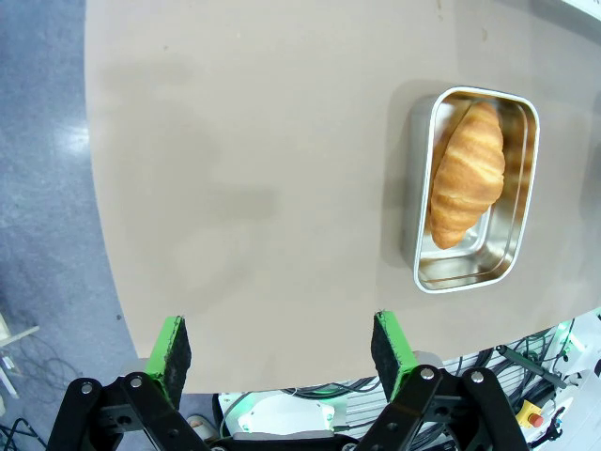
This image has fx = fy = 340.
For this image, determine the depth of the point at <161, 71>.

24.6 cm from the camera.

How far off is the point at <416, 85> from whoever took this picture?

I'd say 28.2 cm.

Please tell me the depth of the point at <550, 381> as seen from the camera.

The camera is 75.7 cm from the point at <550, 381>.

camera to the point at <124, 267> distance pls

Estimated at 30.5 cm.

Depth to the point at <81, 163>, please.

Maybe 104.4 cm.

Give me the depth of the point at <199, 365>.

Estimated at 36.3 cm.

